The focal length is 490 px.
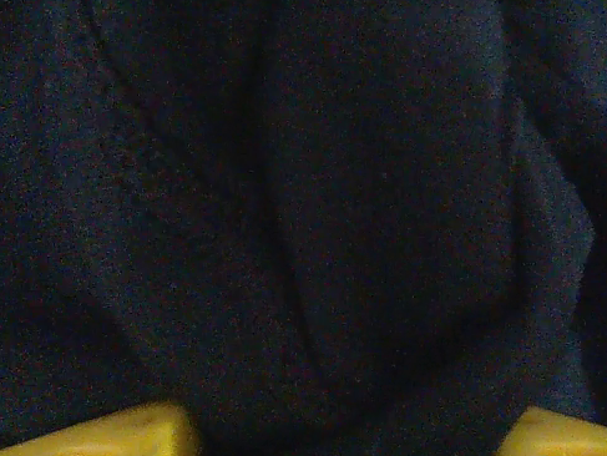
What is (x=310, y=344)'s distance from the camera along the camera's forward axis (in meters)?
0.065

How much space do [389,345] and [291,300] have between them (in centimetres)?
1.4

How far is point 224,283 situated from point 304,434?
0.024 metres

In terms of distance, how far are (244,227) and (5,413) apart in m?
0.059

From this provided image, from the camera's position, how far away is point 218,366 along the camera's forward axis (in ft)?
0.212

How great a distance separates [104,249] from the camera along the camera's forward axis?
66 mm

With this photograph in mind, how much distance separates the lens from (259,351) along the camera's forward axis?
0.208 ft

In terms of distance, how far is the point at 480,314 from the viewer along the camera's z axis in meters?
0.062

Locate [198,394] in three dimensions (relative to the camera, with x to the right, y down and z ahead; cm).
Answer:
(-1.4, 2.3, 6.7)

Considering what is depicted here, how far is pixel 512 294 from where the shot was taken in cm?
6.1

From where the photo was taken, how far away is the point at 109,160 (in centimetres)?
6.2

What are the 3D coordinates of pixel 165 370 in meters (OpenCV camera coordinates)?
(-0.019, 0.020, 0.068)

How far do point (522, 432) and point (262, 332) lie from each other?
0.138 ft

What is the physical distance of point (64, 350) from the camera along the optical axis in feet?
0.277

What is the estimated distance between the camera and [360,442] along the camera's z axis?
0.064m

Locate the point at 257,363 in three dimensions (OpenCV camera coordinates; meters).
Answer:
(-0.006, 0.018, 0.064)

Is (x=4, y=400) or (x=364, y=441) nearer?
(x=364, y=441)

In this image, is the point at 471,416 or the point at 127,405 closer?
the point at 471,416

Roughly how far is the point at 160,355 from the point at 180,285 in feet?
0.035

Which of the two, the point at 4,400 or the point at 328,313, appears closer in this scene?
the point at 328,313

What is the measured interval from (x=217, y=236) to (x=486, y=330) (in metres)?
0.037
